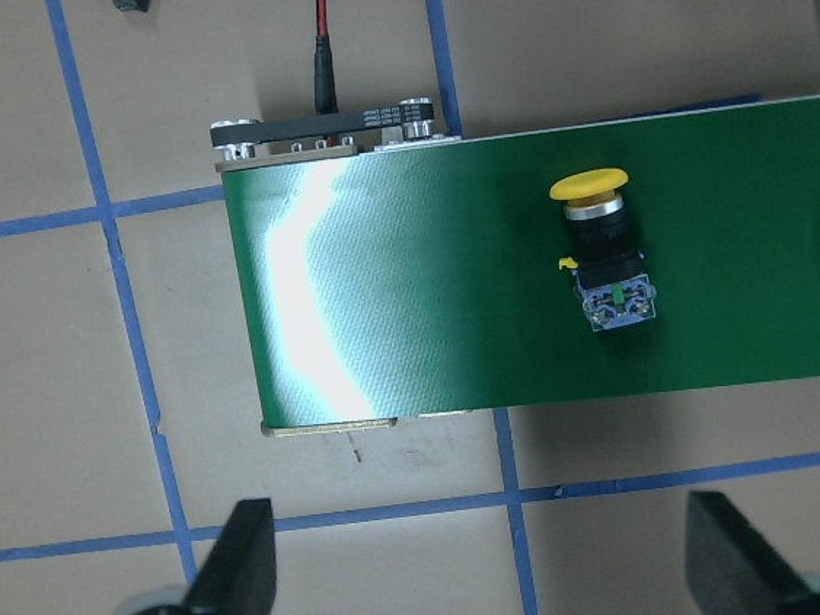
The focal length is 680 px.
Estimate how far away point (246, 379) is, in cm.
46.8
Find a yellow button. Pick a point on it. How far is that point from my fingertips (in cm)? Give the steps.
Where the fingertips would meet: at (474, 510), depth ≈ 16.0 cm
Yellow button: at (581, 185), depth ≈ 35.0 cm
Ahead = object depth - fingertip depth = 35.0 - 16.0 = 19.0 cm
Right of the fingertips ≈ 7.0 cm
Down from the fingertips ≈ -10.0 cm
Distance = sqrt(ahead^2 + right^2 + down^2) = sqrt(19.0^2 + 7.0^2 + (-10.0)^2) = 22.6 cm
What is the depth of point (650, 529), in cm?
46.5
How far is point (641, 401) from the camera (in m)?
0.450
